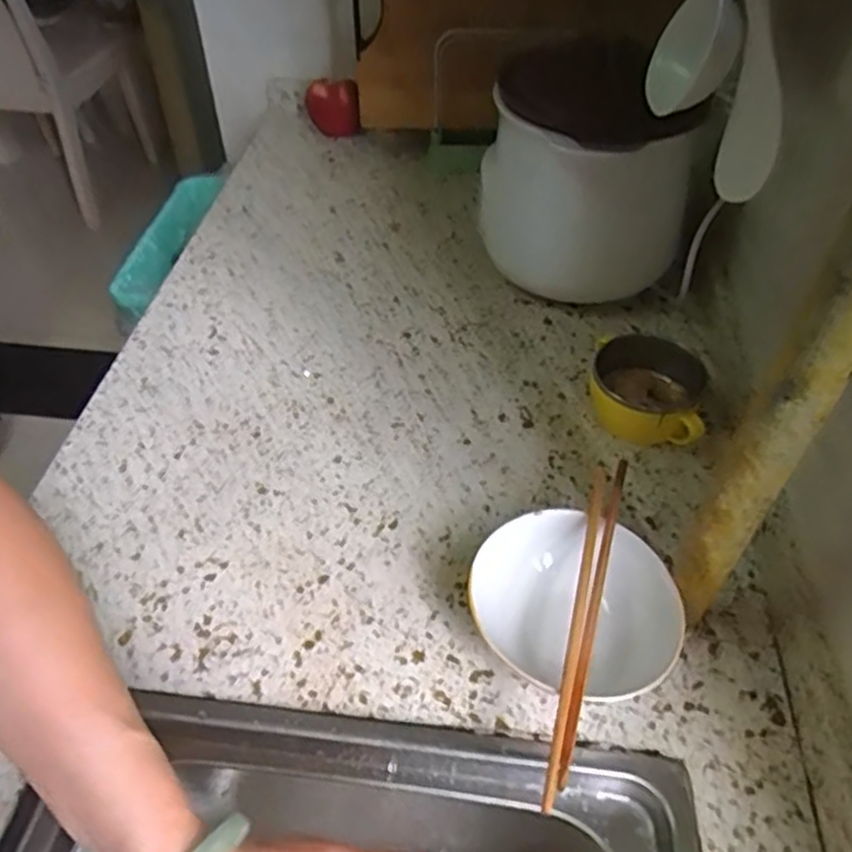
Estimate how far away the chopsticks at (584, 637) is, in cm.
45.7
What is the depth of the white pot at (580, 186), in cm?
72.3
